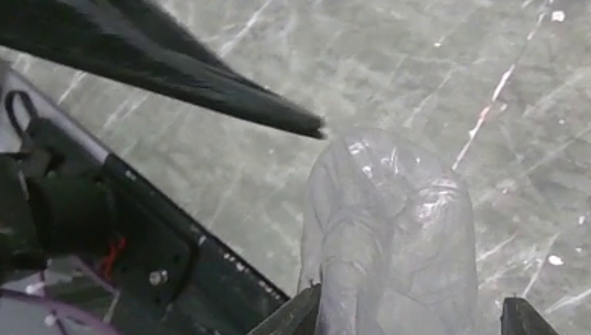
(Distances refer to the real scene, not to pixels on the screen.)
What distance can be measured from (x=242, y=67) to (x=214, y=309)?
182 mm

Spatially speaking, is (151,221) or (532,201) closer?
(532,201)

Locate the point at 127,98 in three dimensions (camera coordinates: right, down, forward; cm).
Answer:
(-12.8, -5.3, 56.7)

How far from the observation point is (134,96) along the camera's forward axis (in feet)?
1.841

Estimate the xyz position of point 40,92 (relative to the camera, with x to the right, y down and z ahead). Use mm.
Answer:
(-210, -62, 626)

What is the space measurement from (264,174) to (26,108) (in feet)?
0.797

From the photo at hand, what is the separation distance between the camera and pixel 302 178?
1.543 feet

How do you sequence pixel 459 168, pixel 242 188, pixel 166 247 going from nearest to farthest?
pixel 459 168
pixel 242 188
pixel 166 247

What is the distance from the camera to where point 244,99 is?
16.0 centimetres

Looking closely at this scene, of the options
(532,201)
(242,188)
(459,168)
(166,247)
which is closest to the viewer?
(532,201)

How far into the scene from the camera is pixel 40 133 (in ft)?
2.008

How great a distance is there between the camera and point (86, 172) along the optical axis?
0.577m

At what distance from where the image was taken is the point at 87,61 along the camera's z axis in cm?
14.7

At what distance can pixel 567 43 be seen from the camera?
363 mm

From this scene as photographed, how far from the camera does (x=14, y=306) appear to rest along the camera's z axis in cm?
64.6

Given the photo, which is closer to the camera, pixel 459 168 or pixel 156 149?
pixel 459 168

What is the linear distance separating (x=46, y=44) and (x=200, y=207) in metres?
0.386

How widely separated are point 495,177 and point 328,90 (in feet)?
0.432

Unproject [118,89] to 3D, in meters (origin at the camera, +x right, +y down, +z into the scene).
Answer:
(-0.136, -0.060, 0.572)

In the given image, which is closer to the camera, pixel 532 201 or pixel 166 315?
pixel 532 201

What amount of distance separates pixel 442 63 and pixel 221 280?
0.233 metres

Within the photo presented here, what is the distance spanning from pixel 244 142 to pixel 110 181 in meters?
0.131

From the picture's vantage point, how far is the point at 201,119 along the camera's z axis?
1.716 feet
